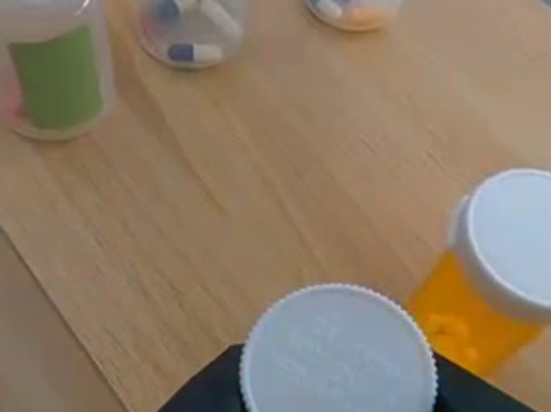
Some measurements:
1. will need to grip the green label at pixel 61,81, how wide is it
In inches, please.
about 0.8 inches
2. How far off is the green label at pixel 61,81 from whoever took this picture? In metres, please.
about 0.157 metres
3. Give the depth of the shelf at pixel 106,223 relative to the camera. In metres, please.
about 0.164 metres
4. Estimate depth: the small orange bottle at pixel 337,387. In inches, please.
about 3.3 inches
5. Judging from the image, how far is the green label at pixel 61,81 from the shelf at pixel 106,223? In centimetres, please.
about 3.7 centimetres
